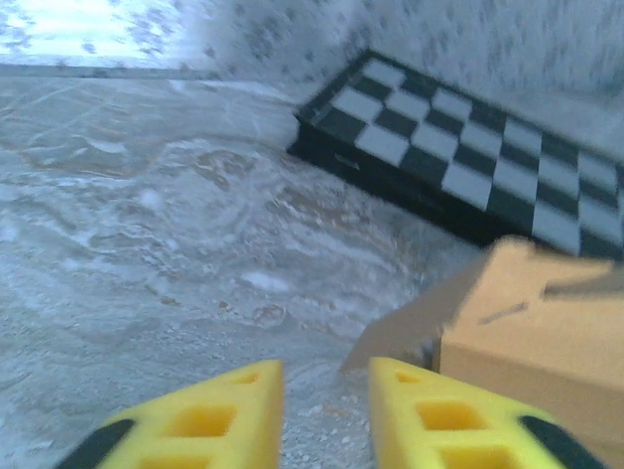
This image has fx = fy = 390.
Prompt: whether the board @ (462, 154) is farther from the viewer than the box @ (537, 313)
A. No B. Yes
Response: B

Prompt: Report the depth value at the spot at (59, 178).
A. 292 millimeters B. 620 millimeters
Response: A

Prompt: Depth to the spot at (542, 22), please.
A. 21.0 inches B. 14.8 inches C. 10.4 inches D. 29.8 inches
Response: A

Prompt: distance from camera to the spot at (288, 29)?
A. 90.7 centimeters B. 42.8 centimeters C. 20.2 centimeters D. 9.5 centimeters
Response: B

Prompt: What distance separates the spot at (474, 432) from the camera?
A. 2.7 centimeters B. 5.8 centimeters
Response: B

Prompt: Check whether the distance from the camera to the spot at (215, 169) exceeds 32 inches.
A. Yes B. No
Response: B

